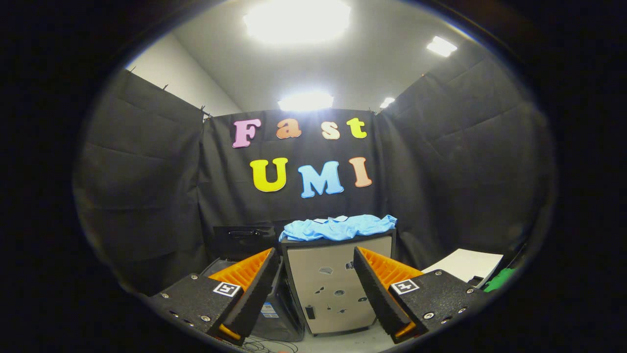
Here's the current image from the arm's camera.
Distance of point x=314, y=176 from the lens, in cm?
134 cm

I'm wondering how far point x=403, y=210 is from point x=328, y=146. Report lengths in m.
0.91 m

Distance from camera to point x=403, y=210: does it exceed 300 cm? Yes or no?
no

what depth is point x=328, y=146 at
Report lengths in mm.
1419 mm

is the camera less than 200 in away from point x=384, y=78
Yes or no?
yes

